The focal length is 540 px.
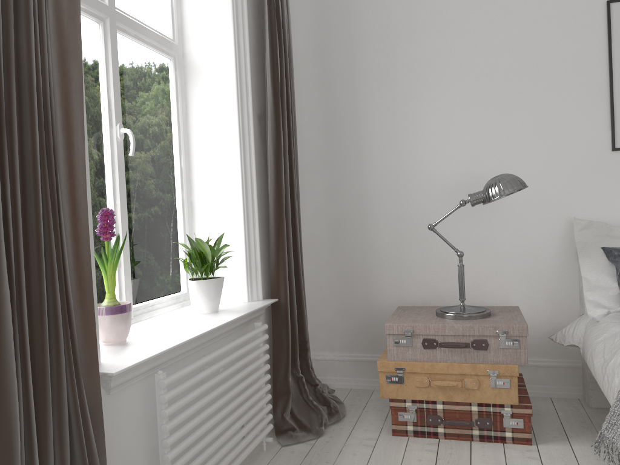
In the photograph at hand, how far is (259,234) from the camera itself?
277 cm

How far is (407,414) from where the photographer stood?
2.59m

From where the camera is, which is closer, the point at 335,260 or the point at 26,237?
the point at 26,237

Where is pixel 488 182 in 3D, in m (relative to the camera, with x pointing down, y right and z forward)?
(-0.24, 0.87, 2.62)

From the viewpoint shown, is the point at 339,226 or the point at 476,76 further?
the point at 339,226

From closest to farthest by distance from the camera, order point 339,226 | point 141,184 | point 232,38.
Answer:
1. point 141,184
2. point 232,38
3. point 339,226

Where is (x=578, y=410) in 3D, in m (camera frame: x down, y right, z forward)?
(0.94, 1.41, 2.83)

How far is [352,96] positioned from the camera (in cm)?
333

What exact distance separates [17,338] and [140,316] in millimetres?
1106

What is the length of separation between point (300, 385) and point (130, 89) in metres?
1.69

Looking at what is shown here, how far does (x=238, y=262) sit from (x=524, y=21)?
209 cm

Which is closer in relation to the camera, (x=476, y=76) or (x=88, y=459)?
(x=88, y=459)

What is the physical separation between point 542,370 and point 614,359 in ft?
3.27

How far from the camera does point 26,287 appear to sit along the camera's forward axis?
127cm

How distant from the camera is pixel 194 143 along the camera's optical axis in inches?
108

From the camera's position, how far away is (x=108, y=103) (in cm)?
218

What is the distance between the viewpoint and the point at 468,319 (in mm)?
2594

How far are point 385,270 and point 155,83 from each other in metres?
1.71

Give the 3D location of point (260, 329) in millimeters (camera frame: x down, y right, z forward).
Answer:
(440, -228, 2446)

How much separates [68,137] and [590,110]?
271 cm

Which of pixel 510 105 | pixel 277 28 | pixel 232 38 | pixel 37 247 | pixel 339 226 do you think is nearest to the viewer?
pixel 37 247

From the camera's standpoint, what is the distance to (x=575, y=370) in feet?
9.89

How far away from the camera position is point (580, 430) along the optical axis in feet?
8.46
